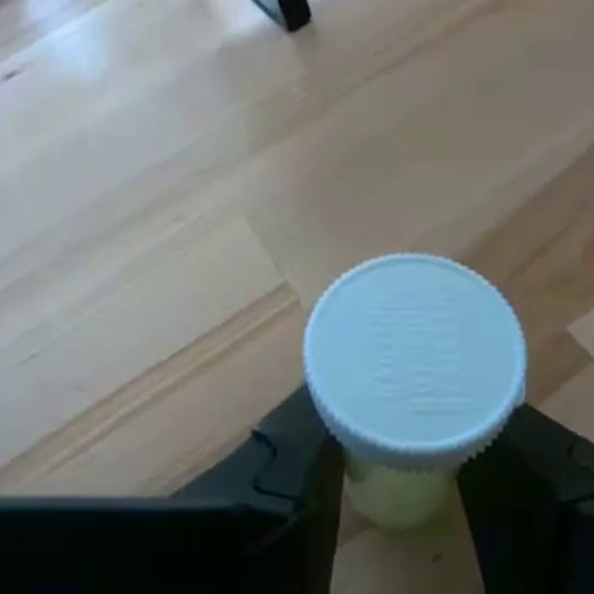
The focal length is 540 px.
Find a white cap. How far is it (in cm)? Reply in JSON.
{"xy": [413, 347], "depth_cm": 7.0}
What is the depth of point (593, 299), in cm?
13.6
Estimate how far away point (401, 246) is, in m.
0.158
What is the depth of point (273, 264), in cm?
16.7
